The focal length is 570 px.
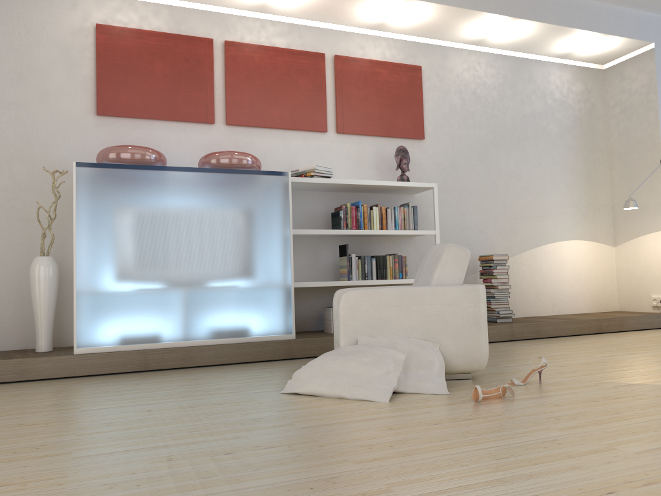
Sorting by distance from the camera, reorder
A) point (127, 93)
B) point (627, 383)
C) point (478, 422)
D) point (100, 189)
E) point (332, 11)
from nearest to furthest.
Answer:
point (478, 422) < point (627, 383) < point (100, 189) < point (127, 93) < point (332, 11)

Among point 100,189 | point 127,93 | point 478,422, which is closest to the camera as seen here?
point 478,422

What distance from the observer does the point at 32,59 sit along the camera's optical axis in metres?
4.74

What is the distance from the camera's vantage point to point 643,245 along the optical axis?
263 inches

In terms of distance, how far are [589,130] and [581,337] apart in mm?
2784

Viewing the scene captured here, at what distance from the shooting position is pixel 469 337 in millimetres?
3413

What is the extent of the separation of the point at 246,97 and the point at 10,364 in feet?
9.83

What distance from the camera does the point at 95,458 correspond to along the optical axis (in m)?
2.11

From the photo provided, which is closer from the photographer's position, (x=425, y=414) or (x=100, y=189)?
(x=425, y=414)

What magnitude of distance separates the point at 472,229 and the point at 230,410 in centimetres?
412

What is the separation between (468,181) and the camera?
630cm

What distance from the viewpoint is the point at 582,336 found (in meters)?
5.79

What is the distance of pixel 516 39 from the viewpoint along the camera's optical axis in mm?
6315

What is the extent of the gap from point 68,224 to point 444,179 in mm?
3738

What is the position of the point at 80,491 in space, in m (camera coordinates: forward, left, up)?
(1.76, 0.77, -0.75)

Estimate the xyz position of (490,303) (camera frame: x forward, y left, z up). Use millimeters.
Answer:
(5855, -1634, -565)

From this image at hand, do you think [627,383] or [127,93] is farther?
[127,93]

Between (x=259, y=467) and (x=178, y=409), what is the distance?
1117mm

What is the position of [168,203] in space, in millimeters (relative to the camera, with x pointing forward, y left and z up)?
(4417, 1248, 341)

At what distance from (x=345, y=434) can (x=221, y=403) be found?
0.93m

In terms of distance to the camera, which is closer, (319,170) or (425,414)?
(425,414)

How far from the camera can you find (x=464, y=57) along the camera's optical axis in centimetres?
639

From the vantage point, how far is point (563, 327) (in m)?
5.76
